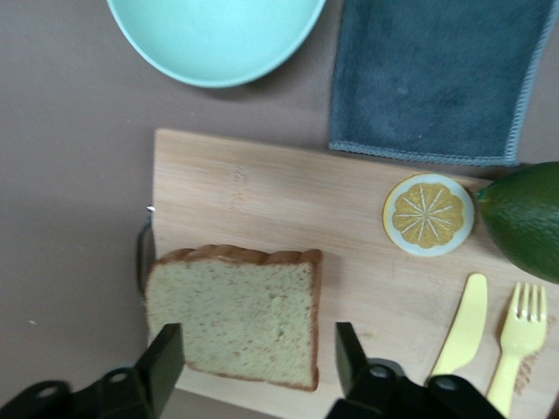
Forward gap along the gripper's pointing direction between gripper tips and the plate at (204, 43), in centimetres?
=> 8.0
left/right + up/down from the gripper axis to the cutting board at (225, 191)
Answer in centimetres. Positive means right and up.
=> -3.0, 6.3
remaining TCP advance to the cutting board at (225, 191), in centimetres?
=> 10.2
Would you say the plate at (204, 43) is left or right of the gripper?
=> left
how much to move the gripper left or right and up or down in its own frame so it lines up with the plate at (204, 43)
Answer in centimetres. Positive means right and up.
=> -3.9, 16.3
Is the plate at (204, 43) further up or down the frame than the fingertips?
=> up
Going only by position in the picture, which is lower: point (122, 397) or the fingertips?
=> point (122, 397)
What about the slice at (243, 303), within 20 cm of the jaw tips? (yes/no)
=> yes
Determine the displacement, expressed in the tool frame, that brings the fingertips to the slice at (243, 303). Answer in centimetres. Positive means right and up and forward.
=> -1.8, -2.3, 9.5
